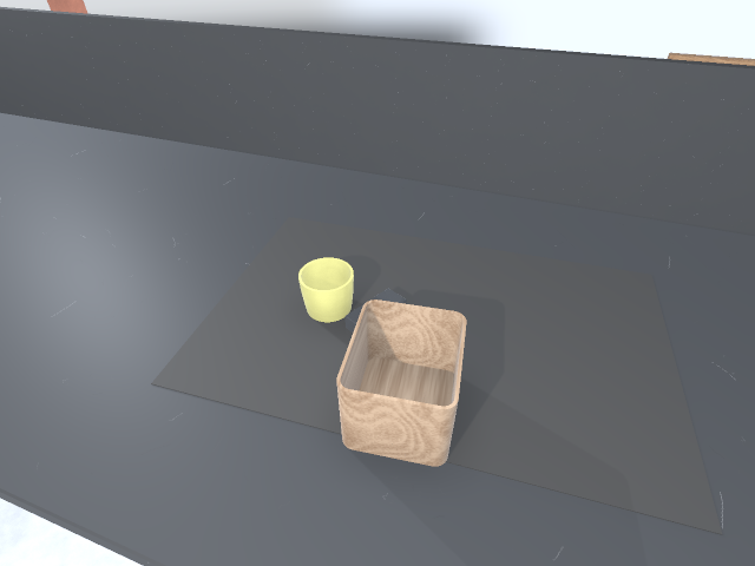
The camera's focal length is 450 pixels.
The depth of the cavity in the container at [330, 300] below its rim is 4.9 cm.
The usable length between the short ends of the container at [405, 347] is 10.4 cm.
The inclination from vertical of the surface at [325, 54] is 0°.
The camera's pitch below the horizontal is 40°.
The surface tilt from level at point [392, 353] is 90°.
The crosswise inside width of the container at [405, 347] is 9.2 cm.
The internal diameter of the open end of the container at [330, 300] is 5.7 cm.
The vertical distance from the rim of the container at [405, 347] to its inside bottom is 8.2 cm.
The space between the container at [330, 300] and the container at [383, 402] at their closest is 6.7 cm.
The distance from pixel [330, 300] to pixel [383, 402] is 18.0 cm.
